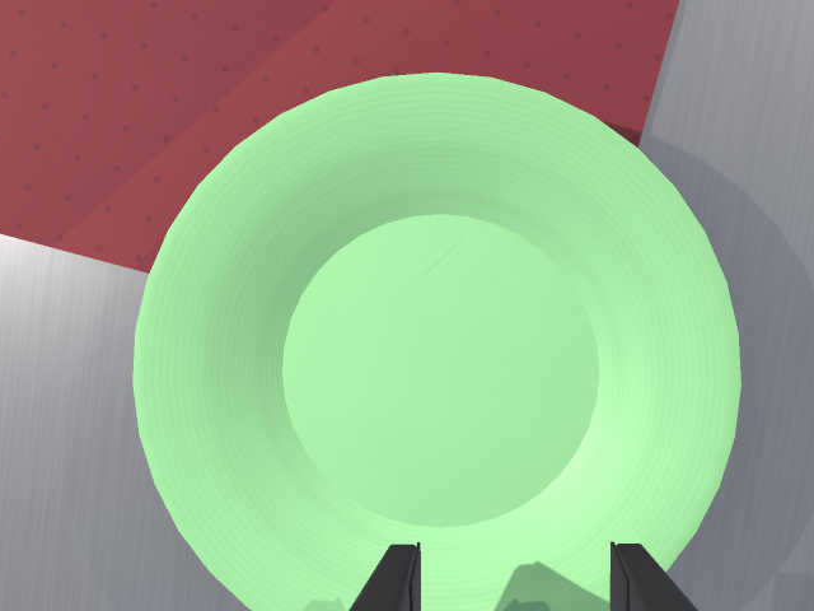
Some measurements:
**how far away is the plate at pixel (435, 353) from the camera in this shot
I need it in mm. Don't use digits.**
one hundred ninety-eight millimetres

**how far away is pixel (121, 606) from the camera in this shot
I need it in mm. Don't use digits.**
two hundred ten millimetres

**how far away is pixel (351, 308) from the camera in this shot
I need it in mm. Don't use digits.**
one hundred ninety-seven millimetres

